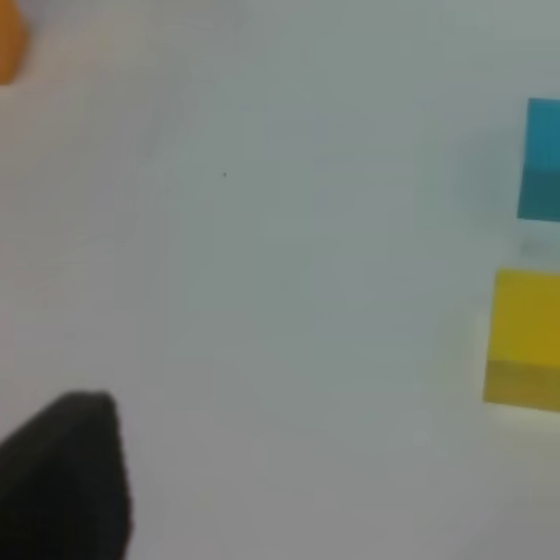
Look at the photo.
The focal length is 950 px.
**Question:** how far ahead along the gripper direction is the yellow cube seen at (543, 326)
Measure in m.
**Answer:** 0.207 m from the fingertips.

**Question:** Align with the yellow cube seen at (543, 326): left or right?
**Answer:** I'm going with right.

